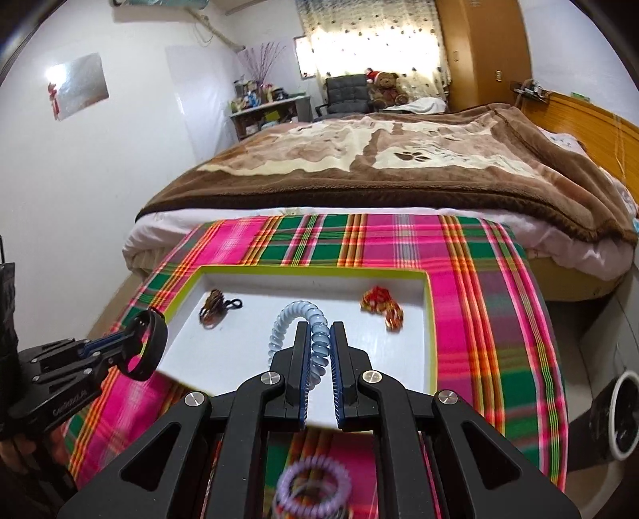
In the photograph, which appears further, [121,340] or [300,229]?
[300,229]

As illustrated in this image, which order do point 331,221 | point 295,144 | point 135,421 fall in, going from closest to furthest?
point 135,421 → point 331,221 → point 295,144

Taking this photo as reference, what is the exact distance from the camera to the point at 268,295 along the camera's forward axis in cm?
27.8

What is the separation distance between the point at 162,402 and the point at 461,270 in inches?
14.10

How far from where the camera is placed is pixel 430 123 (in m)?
1.16

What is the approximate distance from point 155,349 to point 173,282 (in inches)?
8.69

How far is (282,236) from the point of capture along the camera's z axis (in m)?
0.37

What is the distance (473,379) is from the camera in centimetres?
16.0

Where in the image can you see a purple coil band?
[316,485]

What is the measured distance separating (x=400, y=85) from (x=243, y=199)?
7.315ft

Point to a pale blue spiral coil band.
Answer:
(294,313)

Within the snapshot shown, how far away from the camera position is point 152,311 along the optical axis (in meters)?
0.17

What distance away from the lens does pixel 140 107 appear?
1.04 meters

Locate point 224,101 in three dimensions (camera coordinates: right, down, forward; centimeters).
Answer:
(-91.5, -164.0, 188.0)

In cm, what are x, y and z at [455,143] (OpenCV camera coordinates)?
(59.2, -53.5, 84.0)

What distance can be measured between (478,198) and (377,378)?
470mm

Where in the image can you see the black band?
(161,339)

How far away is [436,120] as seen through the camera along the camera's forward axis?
4.066 ft

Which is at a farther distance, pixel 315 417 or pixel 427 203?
pixel 427 203

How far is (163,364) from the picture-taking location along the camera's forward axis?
0.733 feet
